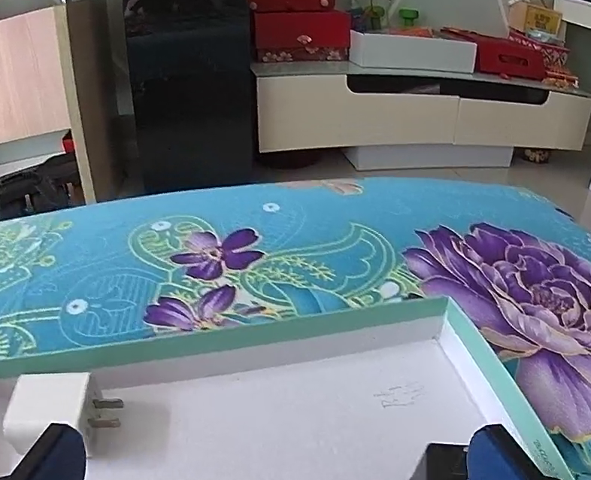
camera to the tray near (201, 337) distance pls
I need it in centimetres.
23.0 cm
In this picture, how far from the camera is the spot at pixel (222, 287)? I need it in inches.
12.0 in
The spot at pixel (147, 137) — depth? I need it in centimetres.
120.8 cm
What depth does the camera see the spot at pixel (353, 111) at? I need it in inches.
52.0 in
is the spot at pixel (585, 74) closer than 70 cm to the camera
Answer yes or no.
No
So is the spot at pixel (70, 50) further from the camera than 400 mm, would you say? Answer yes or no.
Yes
